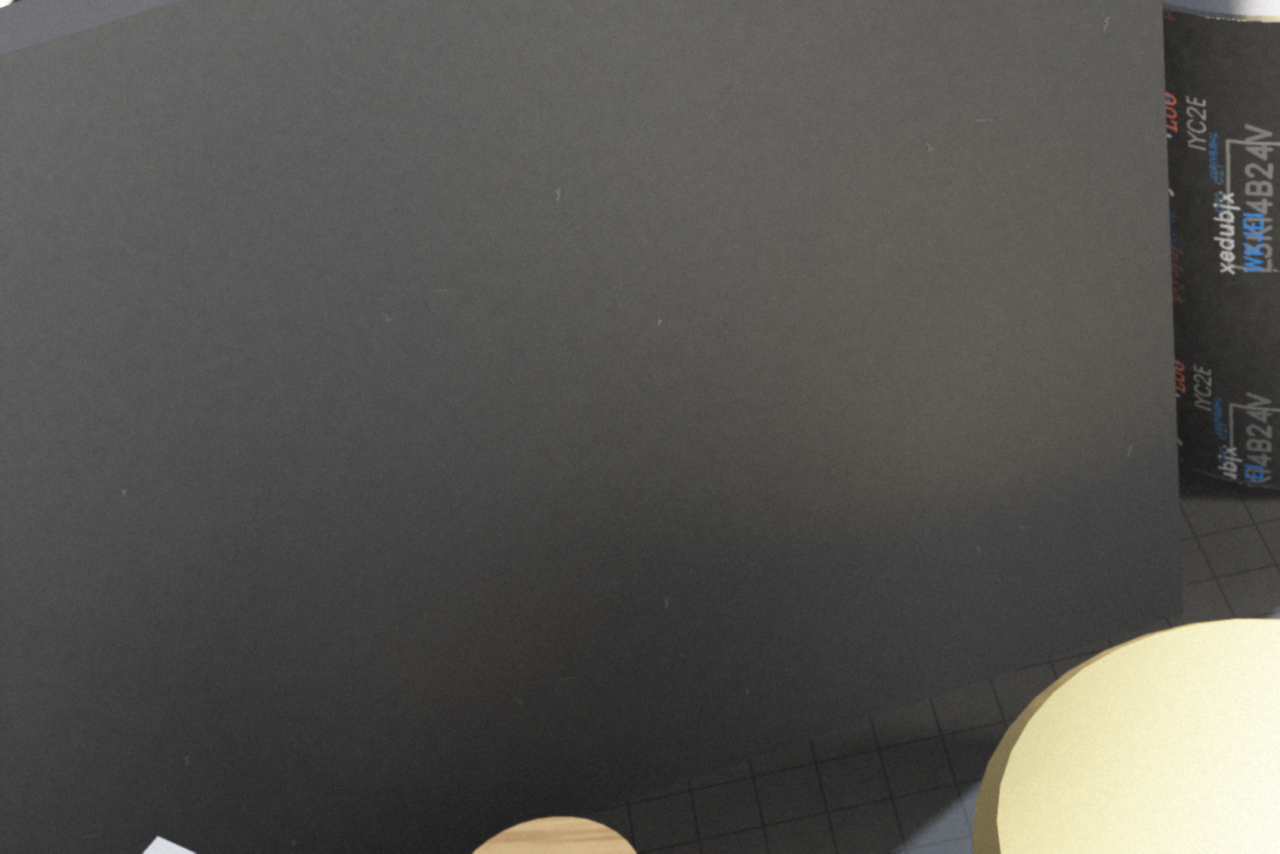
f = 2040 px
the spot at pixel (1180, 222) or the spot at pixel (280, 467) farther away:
the spot at pixel (1180, 222)
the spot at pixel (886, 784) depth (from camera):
35.6 cm
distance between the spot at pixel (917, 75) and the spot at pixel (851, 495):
7.6 cm
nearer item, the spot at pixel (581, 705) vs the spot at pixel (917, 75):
the spot at pixel (917, 75)
